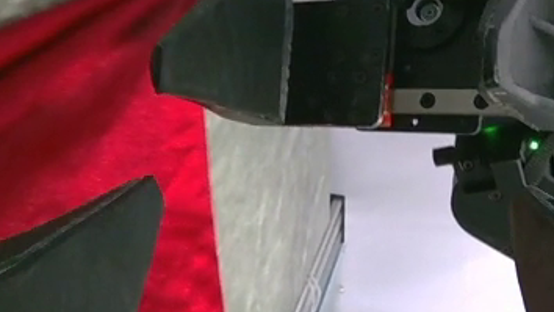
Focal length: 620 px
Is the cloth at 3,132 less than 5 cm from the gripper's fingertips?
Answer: no
